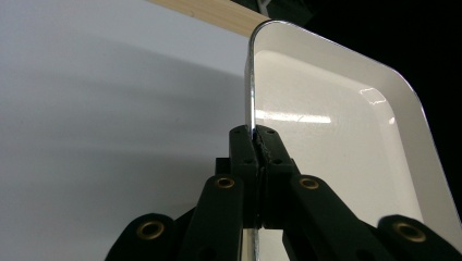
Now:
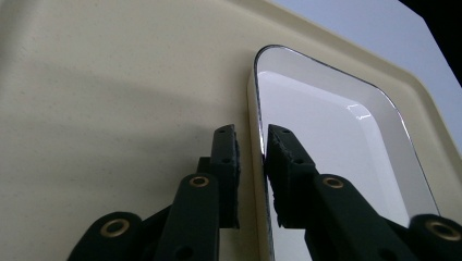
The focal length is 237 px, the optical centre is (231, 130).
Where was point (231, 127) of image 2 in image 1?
on the gripper
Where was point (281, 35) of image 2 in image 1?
hidden
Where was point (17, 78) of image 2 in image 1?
out of view
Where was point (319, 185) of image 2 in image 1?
on the gripper
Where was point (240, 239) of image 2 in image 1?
out of view
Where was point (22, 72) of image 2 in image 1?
out of view
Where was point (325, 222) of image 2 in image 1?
on the gripper
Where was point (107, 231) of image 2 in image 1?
on the gripper
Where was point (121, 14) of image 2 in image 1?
out of view
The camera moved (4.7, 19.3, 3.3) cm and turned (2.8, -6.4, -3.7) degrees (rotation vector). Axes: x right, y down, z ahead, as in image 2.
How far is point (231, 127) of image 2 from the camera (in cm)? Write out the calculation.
Match in image 1: it moves with the camera, so can't triangulate
Estimated depth ≈ 9.9 cm
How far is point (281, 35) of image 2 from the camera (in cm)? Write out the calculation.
Match in image 1: hidden, so can't triangulate
Estimated depth ≈ 19.8 cm
